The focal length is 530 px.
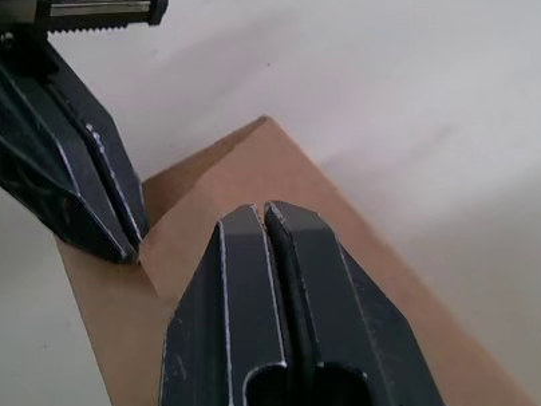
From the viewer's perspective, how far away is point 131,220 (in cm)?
11.9

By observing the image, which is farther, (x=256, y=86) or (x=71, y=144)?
(x=256, y=86)

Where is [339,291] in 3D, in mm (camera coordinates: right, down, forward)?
(9, 11, 69)

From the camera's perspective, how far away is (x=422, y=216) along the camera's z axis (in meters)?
0.181

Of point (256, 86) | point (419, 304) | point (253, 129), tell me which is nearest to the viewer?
point (419, 304)

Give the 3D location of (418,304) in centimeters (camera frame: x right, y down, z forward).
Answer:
(2.8, 2.0, 10.4)

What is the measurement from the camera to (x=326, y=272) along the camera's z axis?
0.235 ft

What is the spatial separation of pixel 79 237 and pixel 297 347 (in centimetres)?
7.1

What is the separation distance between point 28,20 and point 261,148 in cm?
7.1

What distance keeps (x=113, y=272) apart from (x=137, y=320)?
1.4cm

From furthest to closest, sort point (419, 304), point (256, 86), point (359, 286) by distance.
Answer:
1. point (256, 86)
2. point (419, 304)
3. point (359, 286)

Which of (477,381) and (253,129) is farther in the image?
(253,129)

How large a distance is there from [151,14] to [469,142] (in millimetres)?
119

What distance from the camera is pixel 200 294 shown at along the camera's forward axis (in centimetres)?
6.9

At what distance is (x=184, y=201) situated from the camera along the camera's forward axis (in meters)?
0.127

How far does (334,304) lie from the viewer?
0.067 m

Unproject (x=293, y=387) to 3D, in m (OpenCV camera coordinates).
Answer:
(0.003, 0.022, 0.062)

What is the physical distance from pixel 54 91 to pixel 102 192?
3.2cm

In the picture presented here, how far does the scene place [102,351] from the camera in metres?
0.115

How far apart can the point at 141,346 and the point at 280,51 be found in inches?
6.72

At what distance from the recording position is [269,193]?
130 millimetres

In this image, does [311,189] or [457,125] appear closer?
[311,189]

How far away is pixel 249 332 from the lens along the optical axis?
6.1 centimetres
